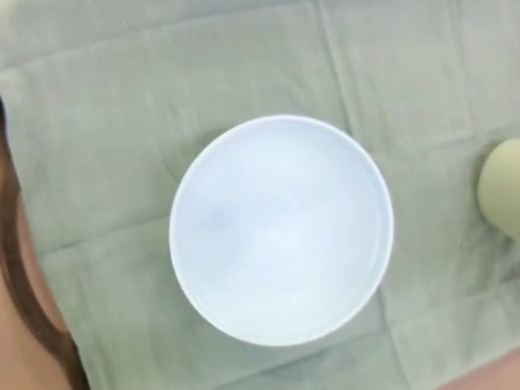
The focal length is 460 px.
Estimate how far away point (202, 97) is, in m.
0.25
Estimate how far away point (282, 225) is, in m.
0.26
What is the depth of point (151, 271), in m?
0.27
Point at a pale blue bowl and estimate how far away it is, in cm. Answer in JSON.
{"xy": [280, 230], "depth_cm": 26.2}
